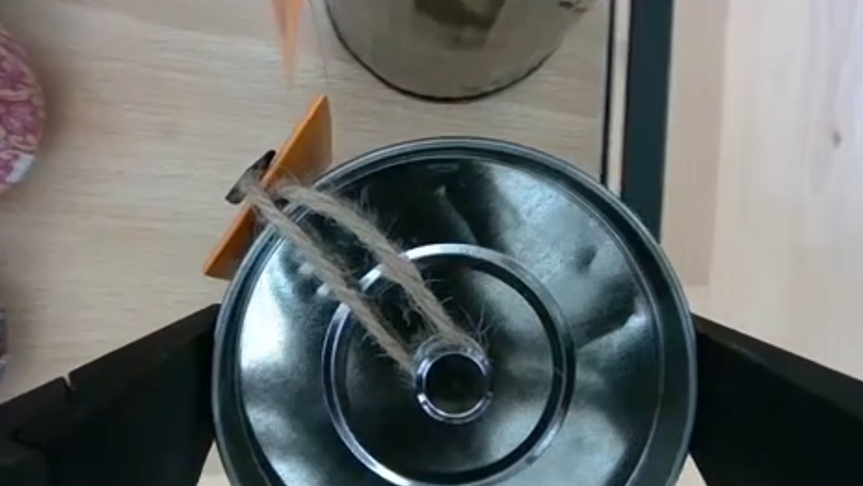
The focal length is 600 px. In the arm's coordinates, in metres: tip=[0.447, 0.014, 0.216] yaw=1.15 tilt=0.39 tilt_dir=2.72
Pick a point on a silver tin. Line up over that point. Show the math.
Silver tin: at (451, 343)
Where the gripper would land: (442, 333)
Error right in the picture ≈ 0.000 m
Error up in the picture ≈ 0.001 m
Picture right, in the arm's axes = (cos(yaw), sin(yaw)) = (cos(1.15), sin(1.15)) = (0.408, 0.913)
Picture up, in the arm's axes = (-sin(yaw), cos(yaw)) = (-0.913, 0.408)
Move = error right * picture right + error up * picture up = 0.000 * (0.408, 0.913) + 0.001 * (-0.913, 0.408) = (-0.001, 0.000) m
New position = tip + move = (0.447, 0.014) + (-0.001, 0.000) = (0.446, 0.014) m
Length of the move = sqrt((-0.001)^2 + 0.000^2) = 0.001 m
Already lined up (within 0.02 m)? 0.001 < 0.02, so yes
